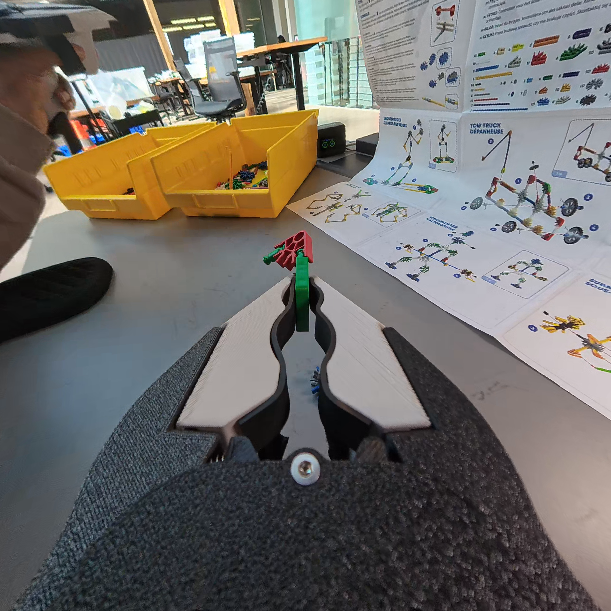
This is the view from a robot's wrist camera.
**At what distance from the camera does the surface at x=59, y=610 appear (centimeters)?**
3.6

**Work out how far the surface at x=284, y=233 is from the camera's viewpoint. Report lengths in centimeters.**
39.4

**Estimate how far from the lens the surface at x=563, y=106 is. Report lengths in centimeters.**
24.2

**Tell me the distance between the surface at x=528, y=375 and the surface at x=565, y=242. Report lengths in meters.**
0.187

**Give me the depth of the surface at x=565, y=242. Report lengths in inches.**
10.9

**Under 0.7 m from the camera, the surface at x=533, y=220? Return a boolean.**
True

